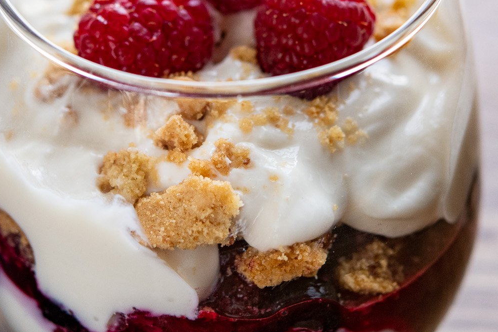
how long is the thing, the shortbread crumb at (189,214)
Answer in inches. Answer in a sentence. A ruler laid along the shortbread crumb at (189,214) would read about 0.6 inches.
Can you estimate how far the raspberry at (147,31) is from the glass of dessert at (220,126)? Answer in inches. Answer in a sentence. In the real scene, the glass of dessert at (220,126) and the raspberry at (147,31) are separated by 1.0 inches, point to point.
